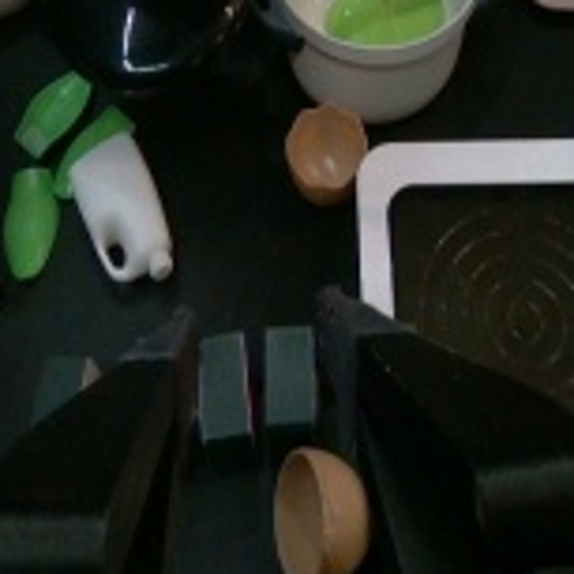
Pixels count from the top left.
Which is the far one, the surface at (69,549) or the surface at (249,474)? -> the surface at (249,474)
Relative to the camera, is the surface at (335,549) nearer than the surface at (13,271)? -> yes
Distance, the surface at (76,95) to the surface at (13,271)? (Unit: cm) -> 10.4cm
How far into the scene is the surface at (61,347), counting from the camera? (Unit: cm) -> 35.2cm
